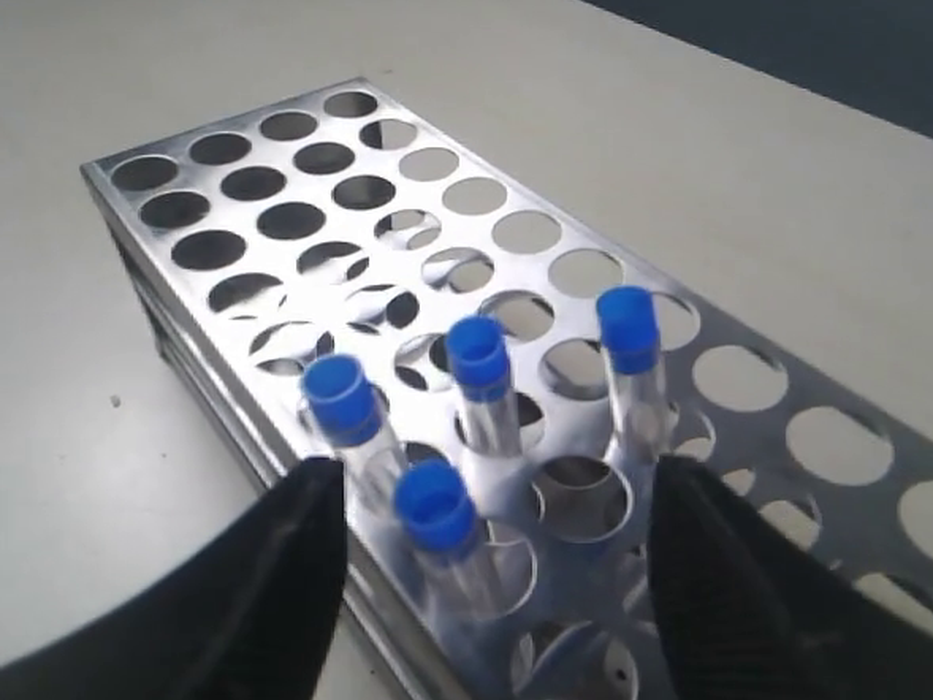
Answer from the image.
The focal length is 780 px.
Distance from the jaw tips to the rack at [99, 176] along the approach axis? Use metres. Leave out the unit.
0.156

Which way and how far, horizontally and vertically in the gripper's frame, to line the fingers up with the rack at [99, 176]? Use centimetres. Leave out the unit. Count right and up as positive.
-13.1, 2.0

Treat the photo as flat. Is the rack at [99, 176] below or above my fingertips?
above

